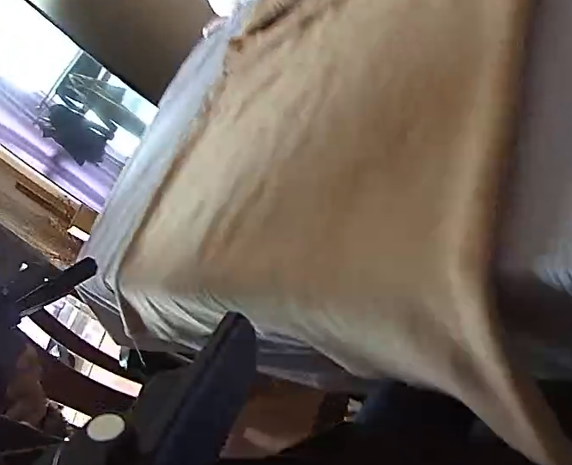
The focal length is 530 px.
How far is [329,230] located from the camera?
0.719ft

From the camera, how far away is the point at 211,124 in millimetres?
488

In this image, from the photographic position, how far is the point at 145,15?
1.130m

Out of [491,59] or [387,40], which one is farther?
[387,40]

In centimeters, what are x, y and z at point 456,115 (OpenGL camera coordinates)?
(6.2, 4.3, -18.5)

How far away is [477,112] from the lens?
173 mm

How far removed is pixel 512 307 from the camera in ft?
0.453

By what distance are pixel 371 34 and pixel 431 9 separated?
0.167 feet

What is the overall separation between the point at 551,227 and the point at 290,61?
30.4 centimetres

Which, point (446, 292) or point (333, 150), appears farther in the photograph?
point (333, 150)

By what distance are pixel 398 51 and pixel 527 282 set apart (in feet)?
0.542

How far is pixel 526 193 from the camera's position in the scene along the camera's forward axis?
0.143m

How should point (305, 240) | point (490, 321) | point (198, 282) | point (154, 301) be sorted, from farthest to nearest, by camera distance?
point (154, 301)
point (198, 282)
point (305, 240)
point (490, 321)

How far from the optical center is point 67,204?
3.213 meters

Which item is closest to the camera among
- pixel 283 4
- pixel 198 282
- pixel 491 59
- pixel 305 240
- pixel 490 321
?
pixel 490 321

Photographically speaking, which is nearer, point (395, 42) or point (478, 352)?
point (478, 352)

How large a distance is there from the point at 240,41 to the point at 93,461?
19.75 inches

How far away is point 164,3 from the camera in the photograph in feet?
3.579

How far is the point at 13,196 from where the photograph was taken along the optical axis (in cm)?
344.2

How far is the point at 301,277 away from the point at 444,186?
0.077m

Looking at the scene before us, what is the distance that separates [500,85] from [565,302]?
0.275 ft

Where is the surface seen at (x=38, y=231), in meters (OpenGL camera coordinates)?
(-1.792, -0.032, -3.489)

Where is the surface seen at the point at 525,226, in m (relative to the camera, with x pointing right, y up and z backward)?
(0.067, 0.001, -0.138)
